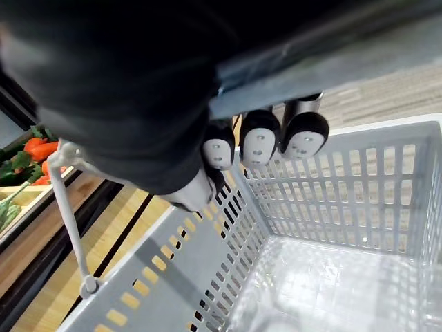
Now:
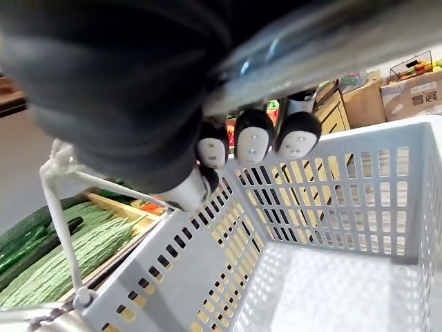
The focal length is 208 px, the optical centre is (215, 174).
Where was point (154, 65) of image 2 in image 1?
on the gripper
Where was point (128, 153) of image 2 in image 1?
on the gripper
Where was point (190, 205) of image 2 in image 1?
on the gripper
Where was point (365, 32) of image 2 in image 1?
on the gripper
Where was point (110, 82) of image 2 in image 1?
on the gripper
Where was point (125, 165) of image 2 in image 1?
on the gripper
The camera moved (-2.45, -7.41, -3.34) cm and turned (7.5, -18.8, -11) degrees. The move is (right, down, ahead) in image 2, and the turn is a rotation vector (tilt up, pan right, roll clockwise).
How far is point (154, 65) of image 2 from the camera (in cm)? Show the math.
Same point in image 1: it moves with the camera, so can't triangulate
Depth by eye ≈ 4.8 cm
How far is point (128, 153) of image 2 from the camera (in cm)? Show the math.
Same point in image 1: it moves with the camera, so can't triangulate
Depth by eye ≈ 6.4 cm
